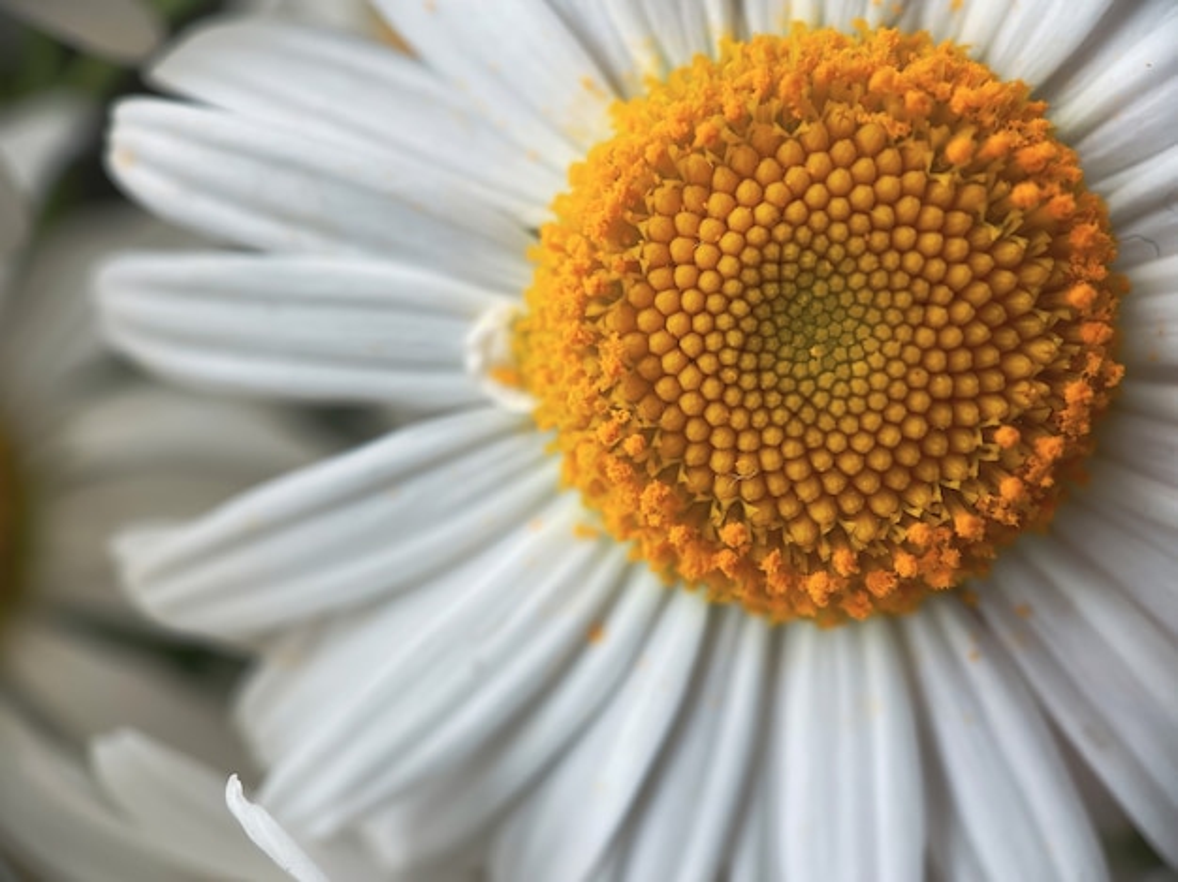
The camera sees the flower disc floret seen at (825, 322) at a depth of 0.058 metres.
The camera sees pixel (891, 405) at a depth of 0.058 metres.
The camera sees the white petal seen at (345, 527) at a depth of 0.064 metres.
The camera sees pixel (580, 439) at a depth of 0.060 metres.
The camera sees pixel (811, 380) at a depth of 0.058 metres.
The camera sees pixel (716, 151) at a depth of 0.057 metres.
